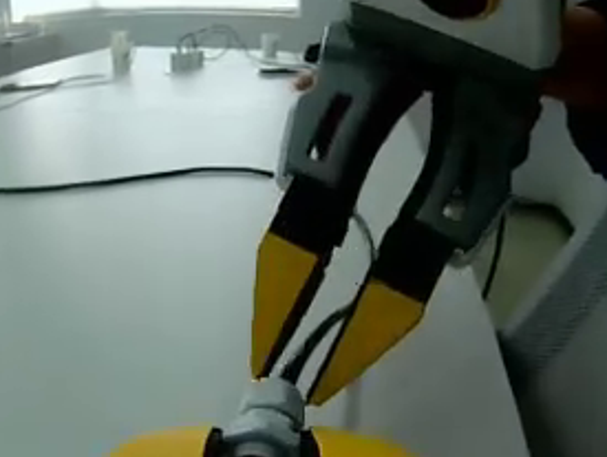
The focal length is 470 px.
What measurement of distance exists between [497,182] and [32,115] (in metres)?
0.864

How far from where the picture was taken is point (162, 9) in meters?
2.209

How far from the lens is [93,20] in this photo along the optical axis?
7.381 feet

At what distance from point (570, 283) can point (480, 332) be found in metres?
0.075

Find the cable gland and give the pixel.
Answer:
(263, 433)

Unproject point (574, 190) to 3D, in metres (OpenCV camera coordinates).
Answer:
(1.557, -0.203, 2.342)

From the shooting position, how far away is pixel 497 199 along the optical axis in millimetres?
150

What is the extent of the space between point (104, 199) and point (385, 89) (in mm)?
385

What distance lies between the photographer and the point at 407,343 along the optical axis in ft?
0.997

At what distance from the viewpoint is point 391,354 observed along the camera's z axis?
0.293 meters

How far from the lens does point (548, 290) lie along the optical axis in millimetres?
294

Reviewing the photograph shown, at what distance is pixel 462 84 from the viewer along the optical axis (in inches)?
6.15

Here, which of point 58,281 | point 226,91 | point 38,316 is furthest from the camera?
point 226,91

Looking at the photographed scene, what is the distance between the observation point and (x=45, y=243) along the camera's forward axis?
37.0 cm

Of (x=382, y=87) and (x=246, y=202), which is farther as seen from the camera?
(x=246, y=202)

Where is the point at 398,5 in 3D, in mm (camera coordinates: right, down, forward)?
(31, -70, 135)

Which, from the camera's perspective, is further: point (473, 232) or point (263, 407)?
point (473, 232)

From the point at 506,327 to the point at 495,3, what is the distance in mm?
268
